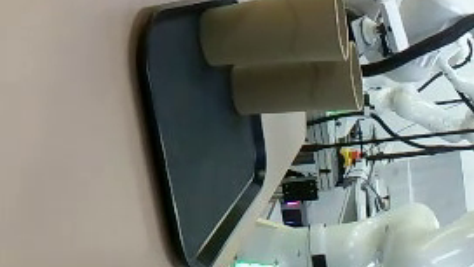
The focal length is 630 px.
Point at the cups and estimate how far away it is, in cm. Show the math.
Location: (279, 23)
Opposite edges: (202, 30), (346, 21)
Apparent span = √((346 − 202)² + (30 − 21)²) = 144 px
True span ≈ 15.9 cm
Depth = focal length × true span ÷ apparent span = 630 × 15.9 ÷ 144 = 69.6 cm
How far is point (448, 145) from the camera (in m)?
2.741
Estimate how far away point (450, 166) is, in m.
2.733
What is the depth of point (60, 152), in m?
0.412
